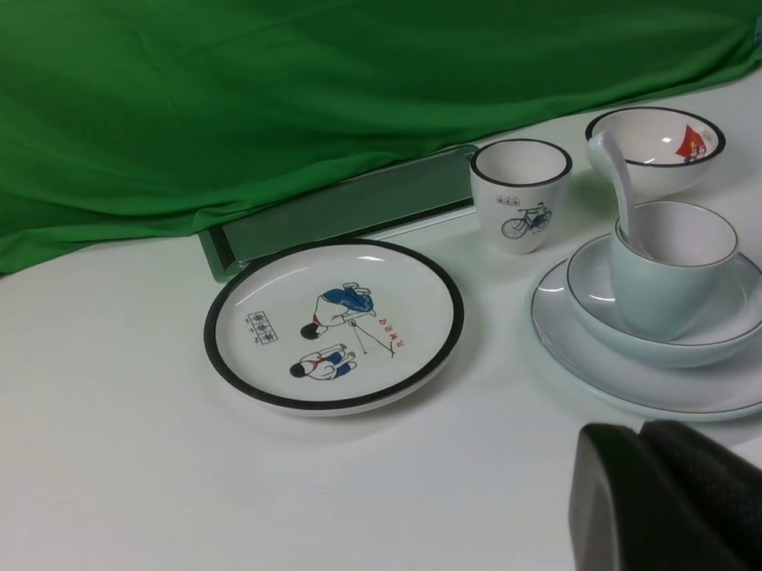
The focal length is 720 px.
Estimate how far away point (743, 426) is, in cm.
44.1
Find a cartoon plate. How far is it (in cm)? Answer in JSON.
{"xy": [336, 319], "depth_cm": 54.1}
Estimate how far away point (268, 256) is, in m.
0.58
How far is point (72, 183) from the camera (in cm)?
63.8
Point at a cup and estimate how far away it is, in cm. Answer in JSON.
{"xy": [519, 165], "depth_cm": 58.6}
